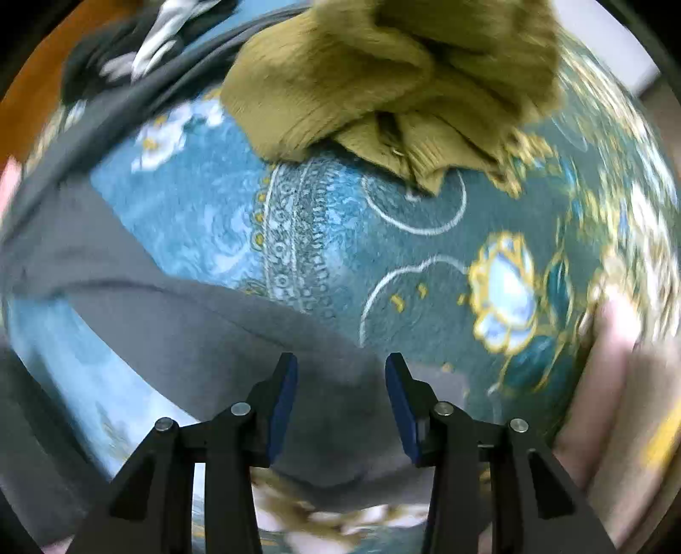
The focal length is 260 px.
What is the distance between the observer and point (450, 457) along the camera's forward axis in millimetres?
54

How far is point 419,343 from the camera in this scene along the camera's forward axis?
163mm

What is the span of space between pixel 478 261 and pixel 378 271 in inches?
2.97

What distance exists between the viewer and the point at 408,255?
0.170m

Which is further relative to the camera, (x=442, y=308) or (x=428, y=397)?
(x=442, y=308)

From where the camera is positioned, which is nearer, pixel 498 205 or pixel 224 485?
pixel 224 485

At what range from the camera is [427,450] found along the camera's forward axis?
0.208 ft

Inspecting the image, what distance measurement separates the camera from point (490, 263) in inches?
6.65

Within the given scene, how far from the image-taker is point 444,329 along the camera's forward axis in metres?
0.164

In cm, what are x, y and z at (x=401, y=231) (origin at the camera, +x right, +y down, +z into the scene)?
(4.2, -4.2, 17.2)

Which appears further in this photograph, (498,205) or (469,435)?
(498,205)

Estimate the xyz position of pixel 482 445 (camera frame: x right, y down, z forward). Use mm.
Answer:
(45, 47, 63)

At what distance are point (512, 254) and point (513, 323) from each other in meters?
0.053

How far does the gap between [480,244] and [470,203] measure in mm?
32

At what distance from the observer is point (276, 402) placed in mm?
80

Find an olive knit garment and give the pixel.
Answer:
(383, 73)

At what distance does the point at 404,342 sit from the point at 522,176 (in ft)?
0.602

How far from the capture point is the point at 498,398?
158 mm
